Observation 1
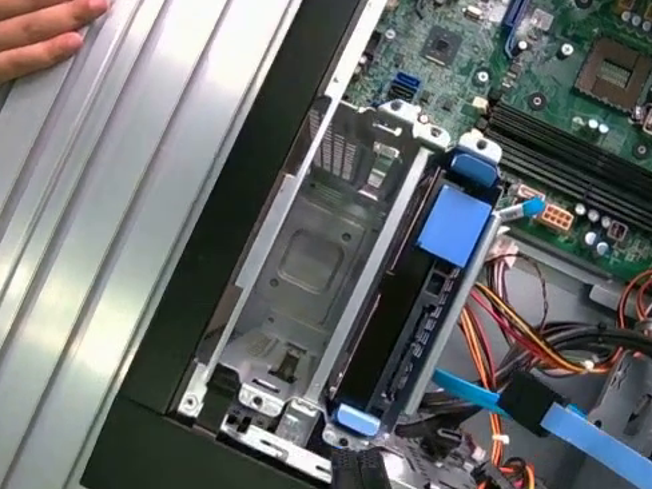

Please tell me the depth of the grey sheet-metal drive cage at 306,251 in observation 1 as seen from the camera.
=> About 35.5 cm.
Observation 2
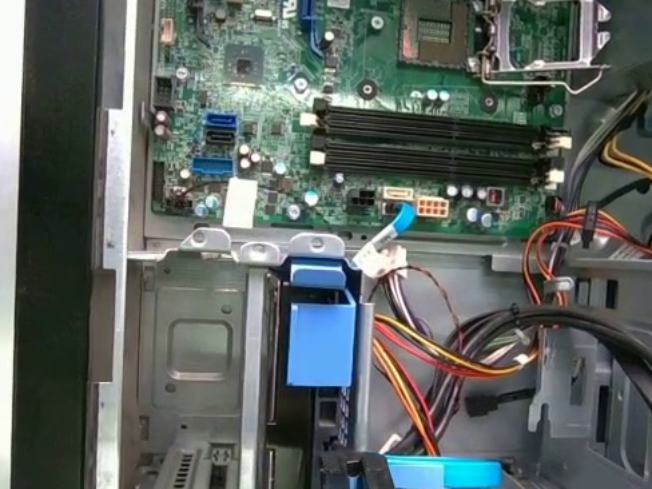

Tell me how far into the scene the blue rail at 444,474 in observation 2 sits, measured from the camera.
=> 20.0 cm, roughly.
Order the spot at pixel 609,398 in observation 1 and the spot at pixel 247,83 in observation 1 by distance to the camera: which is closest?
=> The spot at pixel 609,398 in observation 1 is in front.
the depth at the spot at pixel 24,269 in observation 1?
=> 36.0 cm or so.
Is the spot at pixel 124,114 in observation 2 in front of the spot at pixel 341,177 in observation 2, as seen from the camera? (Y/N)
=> Y
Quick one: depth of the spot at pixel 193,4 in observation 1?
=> I'd estimate 37.4 cm.
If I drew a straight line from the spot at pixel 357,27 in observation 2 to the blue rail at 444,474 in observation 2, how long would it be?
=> approx 24.3 cm
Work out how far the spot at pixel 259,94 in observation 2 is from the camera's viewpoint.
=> 30.1 cm from the camera.
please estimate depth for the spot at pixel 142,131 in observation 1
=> 36.8 cm from the camera.
